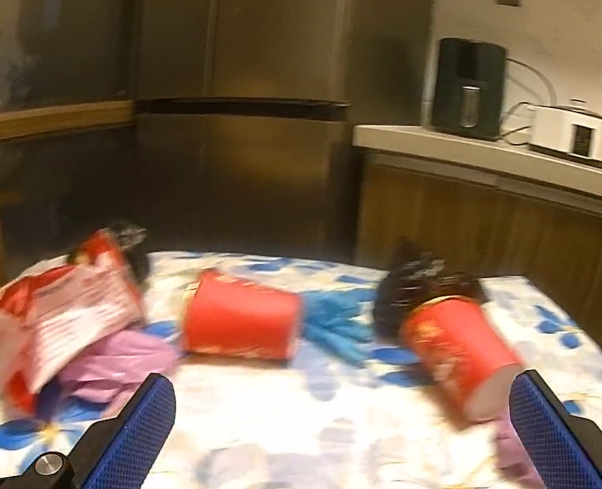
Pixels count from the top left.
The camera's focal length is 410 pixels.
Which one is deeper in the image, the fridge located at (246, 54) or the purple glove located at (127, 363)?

The fridge

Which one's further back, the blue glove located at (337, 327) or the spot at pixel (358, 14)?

The spot at pixel (358, 14)

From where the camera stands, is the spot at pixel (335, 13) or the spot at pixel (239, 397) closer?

The spot at pixel (239, 397)

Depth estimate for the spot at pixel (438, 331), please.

0.272m

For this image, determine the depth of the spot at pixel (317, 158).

0.886m

